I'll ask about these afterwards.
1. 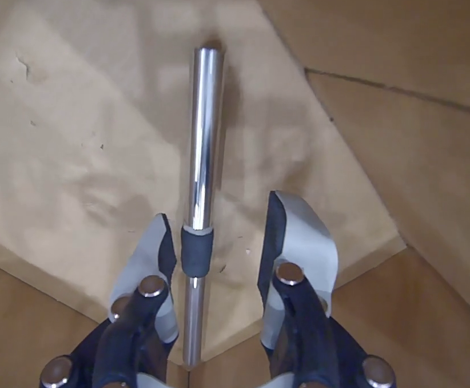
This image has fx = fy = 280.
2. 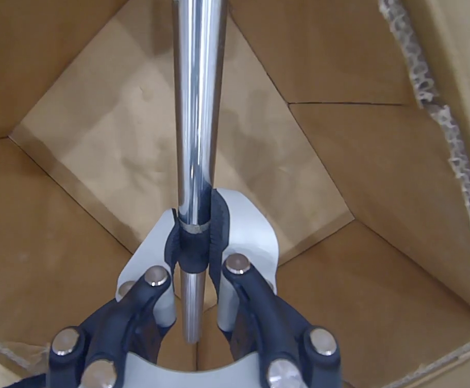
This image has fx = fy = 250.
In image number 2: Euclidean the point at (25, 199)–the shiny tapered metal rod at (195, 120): 17.5 centimeters
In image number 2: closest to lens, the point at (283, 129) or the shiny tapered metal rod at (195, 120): the shiny tapered metal rod at (195, 120)
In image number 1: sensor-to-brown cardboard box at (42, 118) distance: 12.7 centimeters
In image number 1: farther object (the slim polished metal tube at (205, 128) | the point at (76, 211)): the point at (76, 211)
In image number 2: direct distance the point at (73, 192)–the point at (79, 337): 20.5 centimeters
